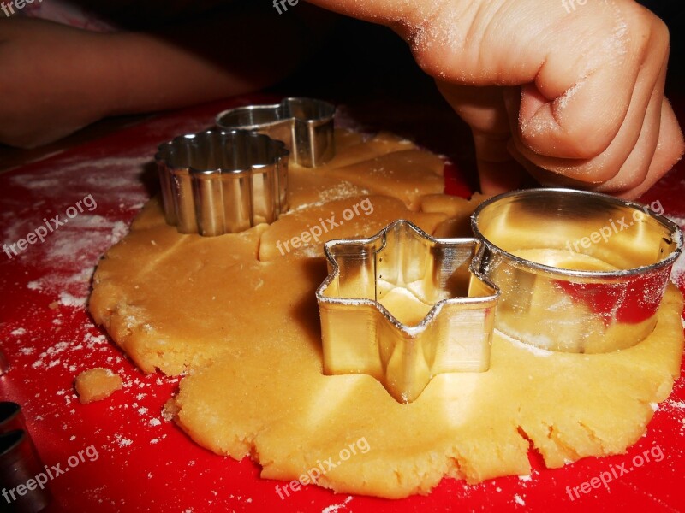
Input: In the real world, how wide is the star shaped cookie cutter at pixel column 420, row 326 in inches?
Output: Somewhere near 1.8 inches.
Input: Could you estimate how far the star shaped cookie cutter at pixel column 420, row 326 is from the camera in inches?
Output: 8.5 inches or so.
